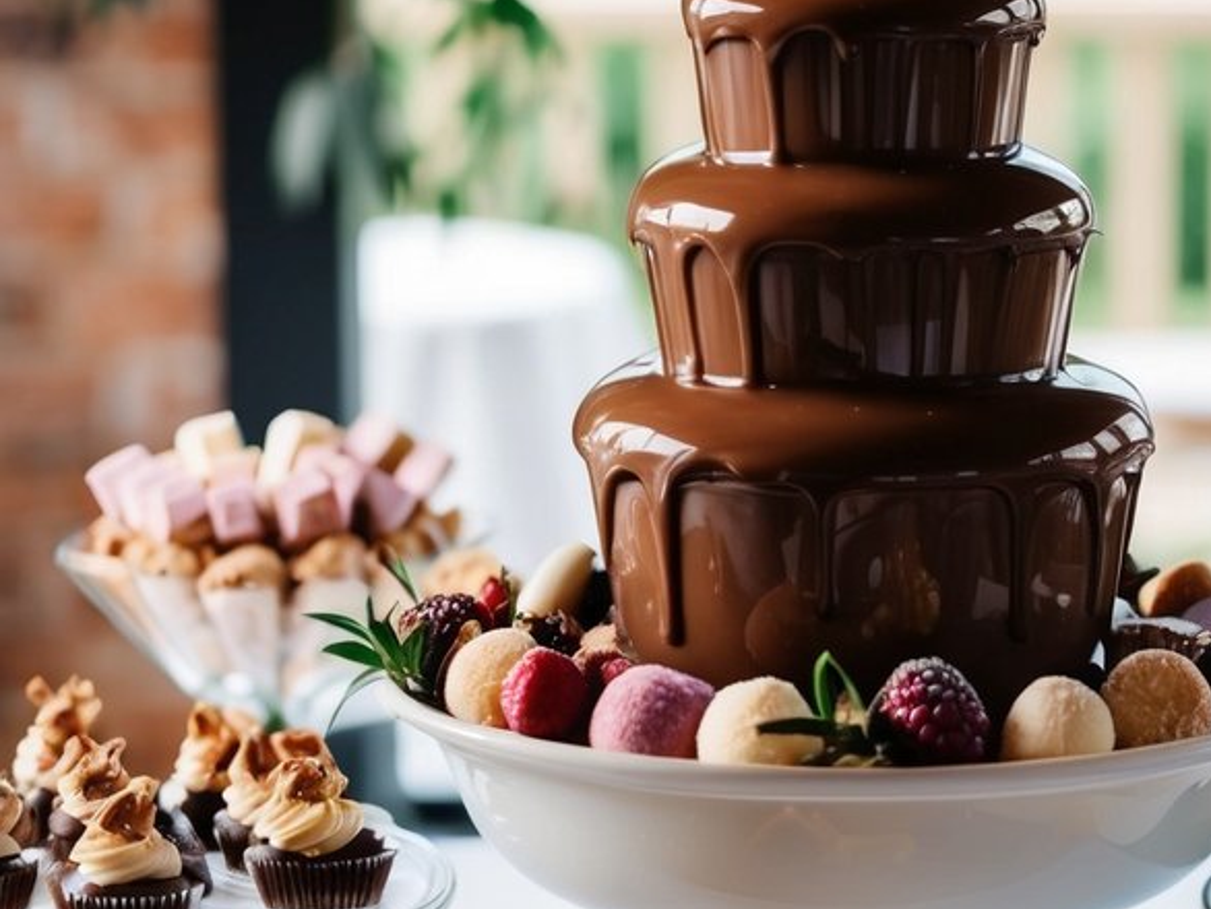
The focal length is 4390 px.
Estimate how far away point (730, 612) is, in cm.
169.8
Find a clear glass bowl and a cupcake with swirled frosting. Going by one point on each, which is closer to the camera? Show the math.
Clear glass bowl: pixel (230, 635), depth: about 214.8 cm
Cupcake with swirled frosting: pixel (125, 881), depth: about 172.0 cm
Compare the depths: 172.0 < 214.8
Closer: cupcake with swirled frosting
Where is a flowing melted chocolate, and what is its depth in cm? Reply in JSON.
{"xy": [866, 224], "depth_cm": 169.5}
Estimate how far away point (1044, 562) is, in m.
1.707
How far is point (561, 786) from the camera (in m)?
1.632
